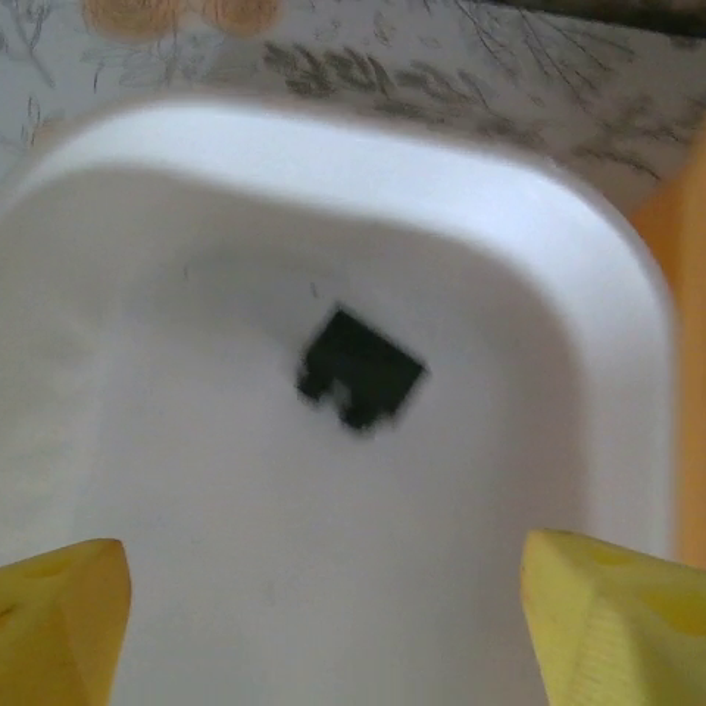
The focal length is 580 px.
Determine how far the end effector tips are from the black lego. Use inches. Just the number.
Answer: 2.7
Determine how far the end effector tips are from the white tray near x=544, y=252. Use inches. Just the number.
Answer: 4.0
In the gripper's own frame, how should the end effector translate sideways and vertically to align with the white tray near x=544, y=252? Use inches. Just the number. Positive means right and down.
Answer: 2.3, -1.2
